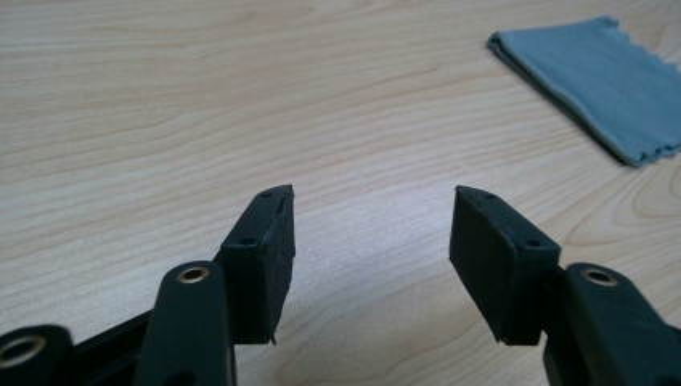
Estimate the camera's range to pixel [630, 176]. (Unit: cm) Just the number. 17.6
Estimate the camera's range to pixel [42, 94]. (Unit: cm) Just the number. 16.9
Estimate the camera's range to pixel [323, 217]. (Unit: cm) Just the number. 14.3
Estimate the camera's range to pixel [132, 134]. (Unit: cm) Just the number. 15.9
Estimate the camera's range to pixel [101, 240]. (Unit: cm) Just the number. 12.7
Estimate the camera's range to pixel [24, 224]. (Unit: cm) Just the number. 12.7
